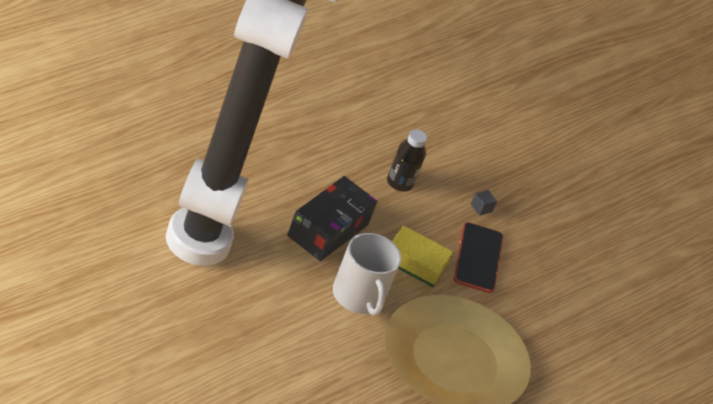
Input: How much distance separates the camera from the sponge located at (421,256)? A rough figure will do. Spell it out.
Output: Three hundred ninety-six centimetres
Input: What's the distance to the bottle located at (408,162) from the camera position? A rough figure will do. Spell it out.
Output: Four hundred seven centimetres
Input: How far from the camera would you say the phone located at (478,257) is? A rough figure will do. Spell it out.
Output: Four hundred four centimetres
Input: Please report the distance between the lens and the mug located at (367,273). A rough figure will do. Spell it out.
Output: Three hundred eighty-two centimetres
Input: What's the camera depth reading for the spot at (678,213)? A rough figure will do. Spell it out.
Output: Four hundred twenty-seven centimetres
